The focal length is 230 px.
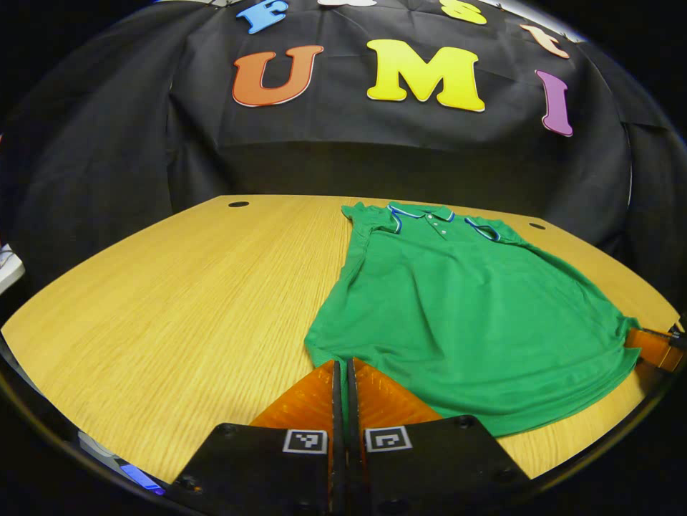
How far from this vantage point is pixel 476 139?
0.510 meters

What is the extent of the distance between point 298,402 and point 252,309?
12.5 cm

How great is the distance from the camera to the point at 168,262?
9.67 inches

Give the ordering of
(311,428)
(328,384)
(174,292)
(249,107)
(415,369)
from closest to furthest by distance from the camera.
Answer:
(311,428)
(328,384)
(415,369)
(174,292)
(249,107)

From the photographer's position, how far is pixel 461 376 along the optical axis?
13.0cm

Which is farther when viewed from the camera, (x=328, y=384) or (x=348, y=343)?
(x=348, y=343)

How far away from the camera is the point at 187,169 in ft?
1.953

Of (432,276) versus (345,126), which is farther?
(345,126)

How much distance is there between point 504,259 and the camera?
301 mm

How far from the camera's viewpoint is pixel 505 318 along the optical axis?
0.178 meters

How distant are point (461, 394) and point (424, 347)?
0.179ft

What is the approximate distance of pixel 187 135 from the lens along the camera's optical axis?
539 mm

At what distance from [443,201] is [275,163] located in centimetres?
50.2

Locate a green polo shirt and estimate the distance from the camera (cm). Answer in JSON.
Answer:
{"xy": [468, 309], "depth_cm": 19.6}

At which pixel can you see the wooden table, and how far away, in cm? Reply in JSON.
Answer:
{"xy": [181, 287], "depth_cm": 20.0}

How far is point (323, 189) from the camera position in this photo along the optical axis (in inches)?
24.35

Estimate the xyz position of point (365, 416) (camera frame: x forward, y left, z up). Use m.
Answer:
(0.078, -0.010, -0.078)

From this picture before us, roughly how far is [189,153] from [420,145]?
2.405 feet

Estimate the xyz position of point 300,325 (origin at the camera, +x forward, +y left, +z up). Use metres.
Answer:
(0.183, 0.036, -0.064)
